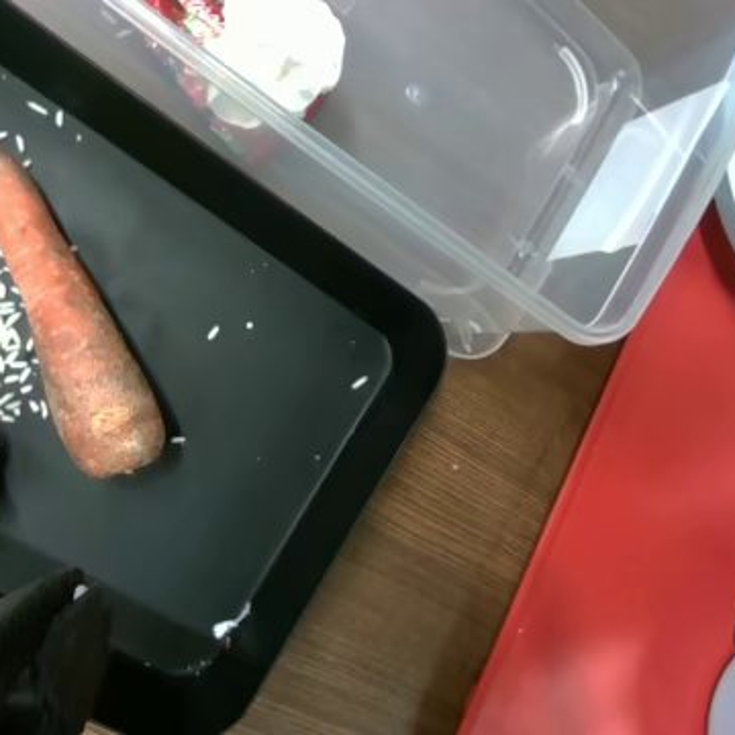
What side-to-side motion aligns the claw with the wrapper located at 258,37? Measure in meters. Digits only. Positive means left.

0.058

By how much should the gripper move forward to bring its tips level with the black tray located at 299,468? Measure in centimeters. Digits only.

16.6

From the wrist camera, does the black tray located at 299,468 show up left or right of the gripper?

left

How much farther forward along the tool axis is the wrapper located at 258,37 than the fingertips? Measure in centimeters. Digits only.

19.4

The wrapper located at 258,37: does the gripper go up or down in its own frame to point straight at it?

up

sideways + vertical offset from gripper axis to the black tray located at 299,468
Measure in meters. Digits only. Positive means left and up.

0.052, -0.092

